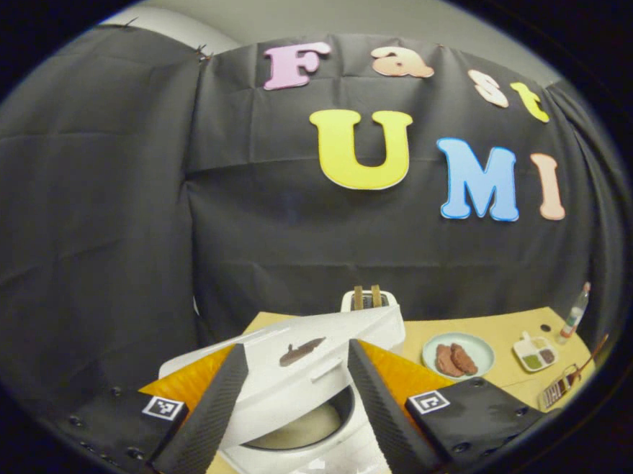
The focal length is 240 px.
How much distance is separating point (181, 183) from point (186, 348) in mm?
827

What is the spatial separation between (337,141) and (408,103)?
34.2cm

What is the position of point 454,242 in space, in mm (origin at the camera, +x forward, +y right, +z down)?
(700, 485, 17)

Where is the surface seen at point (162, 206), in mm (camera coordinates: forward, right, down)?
(744, -594, -146)

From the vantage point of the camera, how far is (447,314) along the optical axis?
0.730 m

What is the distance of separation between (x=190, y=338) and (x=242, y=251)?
0.526 metres

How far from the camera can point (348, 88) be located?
2.355ft

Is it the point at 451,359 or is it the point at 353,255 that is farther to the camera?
the point at 353,255

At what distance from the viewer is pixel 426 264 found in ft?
2.387

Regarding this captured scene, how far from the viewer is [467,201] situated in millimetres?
676

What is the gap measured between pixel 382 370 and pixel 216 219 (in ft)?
2.871

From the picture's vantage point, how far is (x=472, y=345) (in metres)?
0.489

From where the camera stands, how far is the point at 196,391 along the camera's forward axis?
0.241 feet

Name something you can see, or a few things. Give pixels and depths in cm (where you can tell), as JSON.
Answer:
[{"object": "rice cooker", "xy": [304, 445]}, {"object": "pale plate", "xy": [459, 354], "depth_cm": 43.7}, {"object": "white toaster", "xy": [368, 300], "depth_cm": 52.3}]

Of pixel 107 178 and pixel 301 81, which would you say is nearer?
pixel 107 178

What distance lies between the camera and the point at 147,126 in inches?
24.56

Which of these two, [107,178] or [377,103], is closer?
[107,178]

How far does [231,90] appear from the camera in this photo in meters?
0.819
